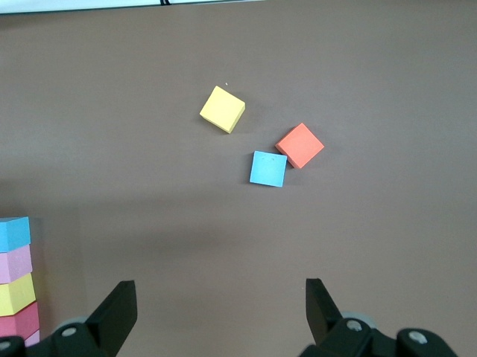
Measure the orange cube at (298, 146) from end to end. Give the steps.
True size ≈ 6.2 cm
Edges: (287, 157), (313, 134)
Size in the image = sqrt((313 - 287)^2 + (157 - 134)^2) = 35 px
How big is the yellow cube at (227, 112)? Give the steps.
True size ≈ 6.6 cm
Edges: (207, 100), (239, 119)
Size in the image = sqrt((239 - 207)^2 + (119 - 100)^2) = 37 px
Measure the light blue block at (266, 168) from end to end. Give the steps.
True size ≈ 6.0 cm
Edges: (251, 166), (284, 171)
Size in the image = sqrt((284 - 251)^2 + (171 - 166)^2) = 33 px
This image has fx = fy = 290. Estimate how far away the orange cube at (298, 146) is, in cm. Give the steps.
Depth = focal length * true size / size in the image = 290 * 6.2 / 35 = 51.4 cm
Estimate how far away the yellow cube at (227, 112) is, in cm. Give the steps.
Depth = focal length * true size / size in the image = 290 * 6.6 / 37 = 51.7 cm
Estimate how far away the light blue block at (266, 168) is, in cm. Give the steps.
Depth = focal length * true size / size in the image = 290 * 6.0 / 33 = 52.7 cm
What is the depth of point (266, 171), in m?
0.532
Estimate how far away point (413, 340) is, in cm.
9.4
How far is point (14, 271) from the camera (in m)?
0.571
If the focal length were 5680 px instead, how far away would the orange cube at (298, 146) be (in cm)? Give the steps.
Depth = focal length * true size / size in the image = 5680 * 6.2 / 35 = 1006.2 cm
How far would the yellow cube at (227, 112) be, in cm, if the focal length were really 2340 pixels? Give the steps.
Depth = focal length * true size / size in the image = 2340 * 6.6 / 37 = 417.4 cm
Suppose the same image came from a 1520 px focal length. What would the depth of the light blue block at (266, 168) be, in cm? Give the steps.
Depth = focal length * true size / size in the image = 1520 * 6.0 / 33 = 276.4 cm
